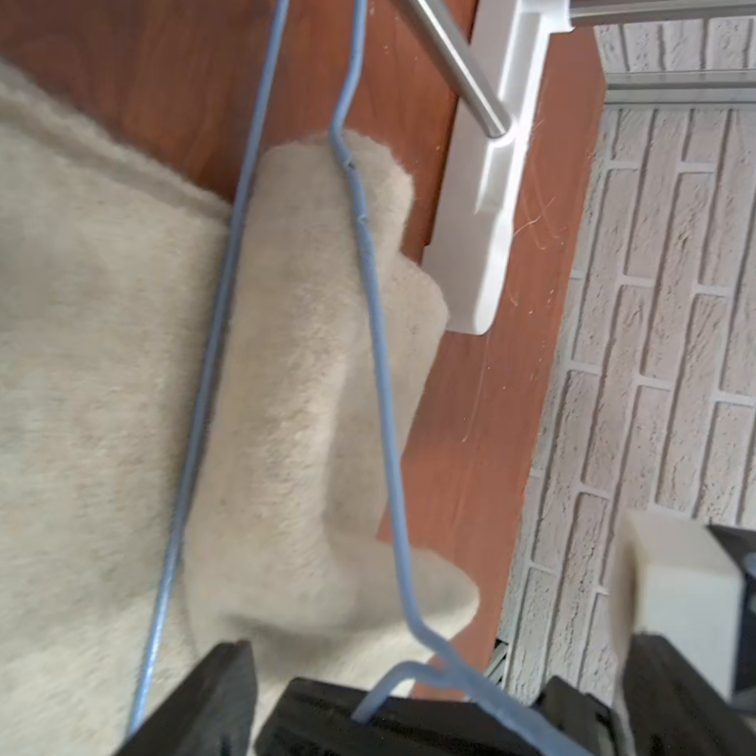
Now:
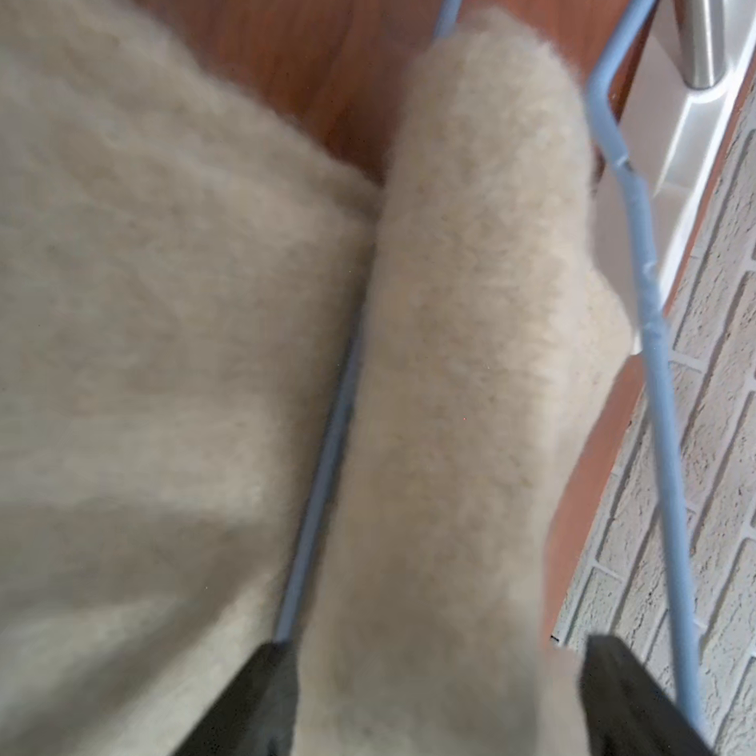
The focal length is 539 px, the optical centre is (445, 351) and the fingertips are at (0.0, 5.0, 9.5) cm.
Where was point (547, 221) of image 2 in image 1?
[296, 200]
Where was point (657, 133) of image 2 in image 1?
[474, 170]
